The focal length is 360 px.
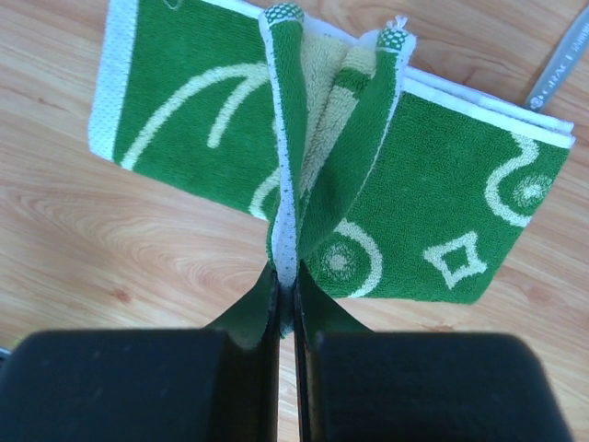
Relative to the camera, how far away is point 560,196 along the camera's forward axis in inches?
9.07

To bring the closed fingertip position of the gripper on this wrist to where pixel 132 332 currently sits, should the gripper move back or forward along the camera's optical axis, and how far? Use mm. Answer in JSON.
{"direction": "back", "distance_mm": 115}

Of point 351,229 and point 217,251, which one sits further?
point 217,251

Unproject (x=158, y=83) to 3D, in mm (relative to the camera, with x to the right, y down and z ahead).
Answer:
(-81, -83, 217)

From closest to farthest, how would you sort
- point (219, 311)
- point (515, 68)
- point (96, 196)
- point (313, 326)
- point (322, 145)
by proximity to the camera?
point (313, 326) < point (322, 145) < point (515, 68) < point (96, 196) < point (219, 311)

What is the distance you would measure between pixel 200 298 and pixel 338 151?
18.7cm

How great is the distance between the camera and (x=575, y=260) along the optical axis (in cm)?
24.7

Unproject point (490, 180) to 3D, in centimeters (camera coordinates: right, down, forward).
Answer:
(12.3, -2.4, 21.7)

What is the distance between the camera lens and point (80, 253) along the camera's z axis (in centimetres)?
28.5

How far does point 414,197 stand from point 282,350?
0.173 meters

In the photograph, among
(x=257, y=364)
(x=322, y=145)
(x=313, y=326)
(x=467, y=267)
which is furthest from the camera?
(x=467, y=267)

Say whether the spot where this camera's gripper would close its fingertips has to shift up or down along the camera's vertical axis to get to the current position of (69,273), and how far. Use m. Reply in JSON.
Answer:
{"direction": "down", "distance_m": 0.025}

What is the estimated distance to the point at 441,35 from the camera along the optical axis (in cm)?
20.0

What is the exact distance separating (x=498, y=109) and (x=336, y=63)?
0.348 ft

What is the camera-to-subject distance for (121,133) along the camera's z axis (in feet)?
0.726

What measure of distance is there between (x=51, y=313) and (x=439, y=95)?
1.160ft

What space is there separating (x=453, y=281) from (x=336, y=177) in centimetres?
13.7

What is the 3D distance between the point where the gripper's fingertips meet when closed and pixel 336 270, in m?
0.091

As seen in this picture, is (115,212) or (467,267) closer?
(467,267)

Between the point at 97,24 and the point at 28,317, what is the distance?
0.260 meters

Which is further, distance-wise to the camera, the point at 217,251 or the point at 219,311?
the point at 219,311

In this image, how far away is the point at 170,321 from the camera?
30.5 centimetres

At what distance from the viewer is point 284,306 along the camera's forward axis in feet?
0.375

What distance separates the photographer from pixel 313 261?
229mm

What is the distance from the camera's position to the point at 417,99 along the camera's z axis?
0.200 metres

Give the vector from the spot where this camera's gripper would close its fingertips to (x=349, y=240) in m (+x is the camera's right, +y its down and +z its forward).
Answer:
(0.039, -0.006, 0.084)

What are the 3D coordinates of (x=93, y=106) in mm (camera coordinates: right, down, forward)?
(-119, -68, 214)
